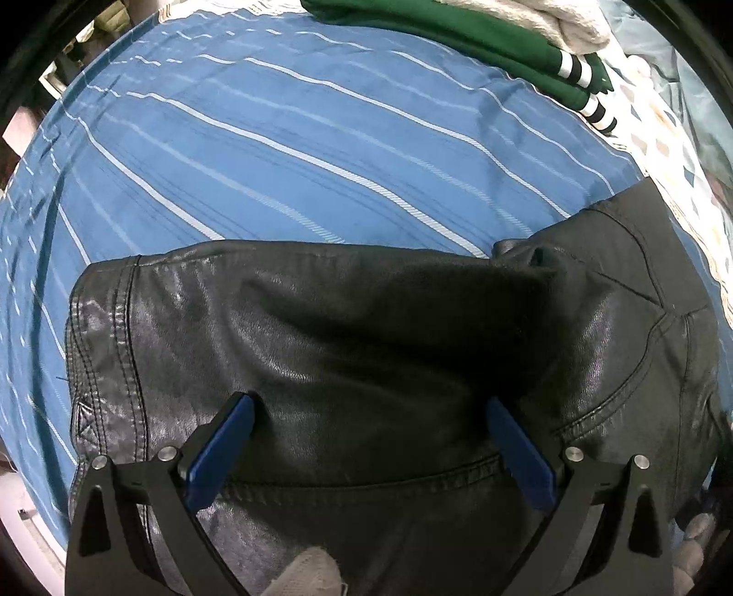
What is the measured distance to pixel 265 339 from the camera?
4.54 inches

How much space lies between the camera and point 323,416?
0.11 meters

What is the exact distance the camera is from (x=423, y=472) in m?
0.11

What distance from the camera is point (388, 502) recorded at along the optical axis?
0.11m

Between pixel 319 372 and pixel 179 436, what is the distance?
83 mm

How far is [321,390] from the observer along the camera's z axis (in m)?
0.12

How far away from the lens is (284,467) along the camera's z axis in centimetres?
10.9

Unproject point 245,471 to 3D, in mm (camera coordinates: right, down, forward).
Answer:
(-56, 76, 107)

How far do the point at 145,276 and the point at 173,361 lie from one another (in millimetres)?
48

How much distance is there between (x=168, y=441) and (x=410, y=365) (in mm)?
129

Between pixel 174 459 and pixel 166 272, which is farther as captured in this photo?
pixel 166 272

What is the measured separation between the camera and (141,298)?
0.374 feet

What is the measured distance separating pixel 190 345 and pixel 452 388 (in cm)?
12.2

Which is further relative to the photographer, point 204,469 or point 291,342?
point 291,342

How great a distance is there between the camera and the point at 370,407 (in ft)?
0.38

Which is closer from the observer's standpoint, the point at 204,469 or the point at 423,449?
the point at 204,469

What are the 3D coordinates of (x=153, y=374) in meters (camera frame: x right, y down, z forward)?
(-0.109, 0.034, 0.112)

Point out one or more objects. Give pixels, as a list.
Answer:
- blue striped sheet [274, 151]
- green garment [480, 51]
